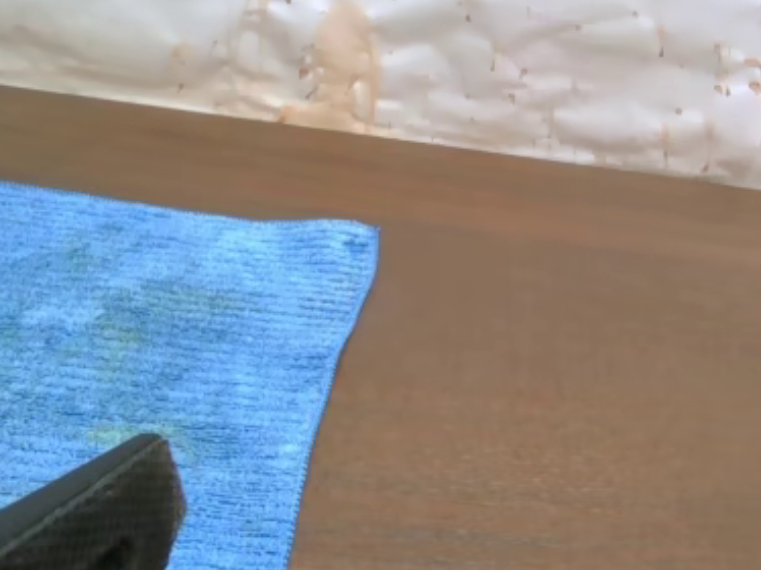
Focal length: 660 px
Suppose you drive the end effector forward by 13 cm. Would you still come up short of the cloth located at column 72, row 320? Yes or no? Yes
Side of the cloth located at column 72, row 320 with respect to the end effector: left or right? Left
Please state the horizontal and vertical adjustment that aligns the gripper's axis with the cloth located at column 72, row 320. Left: 23.3 cm; down: 12.5 cm
